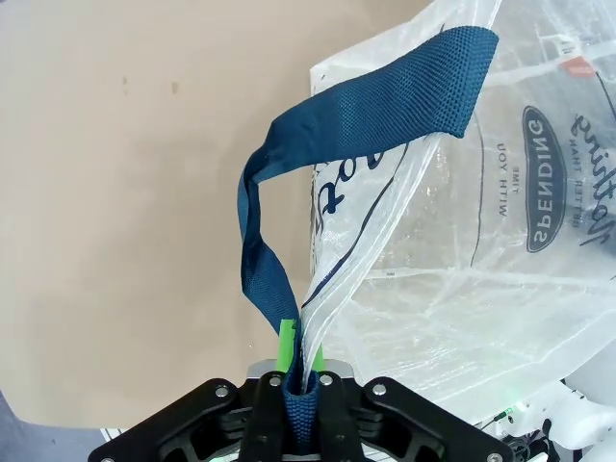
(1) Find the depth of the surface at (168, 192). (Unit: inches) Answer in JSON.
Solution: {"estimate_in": 13.2}
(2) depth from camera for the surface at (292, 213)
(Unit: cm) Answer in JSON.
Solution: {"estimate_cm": 36.7}
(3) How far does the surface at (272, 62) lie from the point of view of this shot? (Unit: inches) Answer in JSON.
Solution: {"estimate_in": 13.3}
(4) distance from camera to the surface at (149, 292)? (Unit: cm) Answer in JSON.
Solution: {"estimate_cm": 34.5}
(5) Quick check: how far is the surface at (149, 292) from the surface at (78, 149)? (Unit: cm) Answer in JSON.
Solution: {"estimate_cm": 17.0}
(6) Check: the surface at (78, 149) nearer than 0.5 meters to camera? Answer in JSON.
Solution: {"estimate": true}
